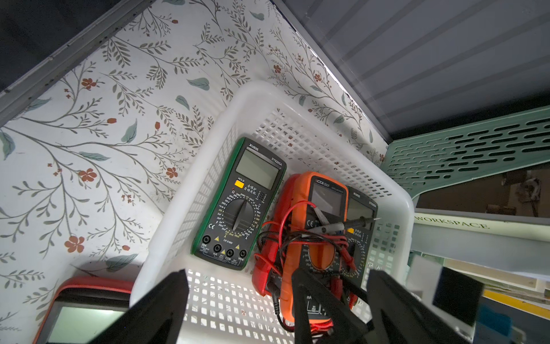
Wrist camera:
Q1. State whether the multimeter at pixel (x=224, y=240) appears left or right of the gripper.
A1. left

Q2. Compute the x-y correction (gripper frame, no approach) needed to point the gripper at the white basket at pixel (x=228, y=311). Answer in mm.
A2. left 52, down 142

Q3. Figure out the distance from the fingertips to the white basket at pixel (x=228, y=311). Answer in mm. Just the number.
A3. 164

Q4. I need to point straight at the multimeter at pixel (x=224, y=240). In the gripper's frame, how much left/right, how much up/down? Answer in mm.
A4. left 68, down 110

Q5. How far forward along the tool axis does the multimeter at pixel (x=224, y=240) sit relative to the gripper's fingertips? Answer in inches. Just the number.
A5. 5.2

